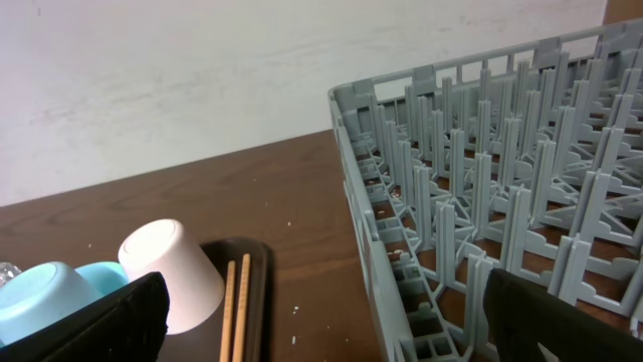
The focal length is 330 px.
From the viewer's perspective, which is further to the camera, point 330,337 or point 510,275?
point 330,337

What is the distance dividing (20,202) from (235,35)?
0.539 metres

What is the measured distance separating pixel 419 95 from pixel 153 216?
1.386ft

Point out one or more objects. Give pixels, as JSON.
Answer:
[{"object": "white cup", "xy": [172, 277]}, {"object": "grey rack", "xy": [482, 151]}]

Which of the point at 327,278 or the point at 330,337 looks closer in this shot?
the point at 330,337

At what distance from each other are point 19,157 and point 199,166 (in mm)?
327

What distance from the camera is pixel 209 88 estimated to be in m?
0.563

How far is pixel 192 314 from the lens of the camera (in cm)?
28.6

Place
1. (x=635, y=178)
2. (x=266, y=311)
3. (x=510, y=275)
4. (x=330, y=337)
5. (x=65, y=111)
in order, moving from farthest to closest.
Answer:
1. (x=65, y=111)
2. (x=635, y=178)
3. (x=266, y=311)
4. (x=330, y=337)
5. (x=510, y=275)

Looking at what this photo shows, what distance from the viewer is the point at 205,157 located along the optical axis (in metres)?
0.626

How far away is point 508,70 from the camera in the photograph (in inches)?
17.45

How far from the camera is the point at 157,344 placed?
90mm

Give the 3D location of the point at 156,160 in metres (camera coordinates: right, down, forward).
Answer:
(-0.309, -0.036, 0.619)

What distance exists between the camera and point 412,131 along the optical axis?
1.498 feet

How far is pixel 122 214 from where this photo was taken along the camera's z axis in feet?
1.662

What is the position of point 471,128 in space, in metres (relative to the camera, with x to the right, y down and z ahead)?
(0.206, -0.069, 0.436)

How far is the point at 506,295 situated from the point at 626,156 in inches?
15.23

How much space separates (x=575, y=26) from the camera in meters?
0.570
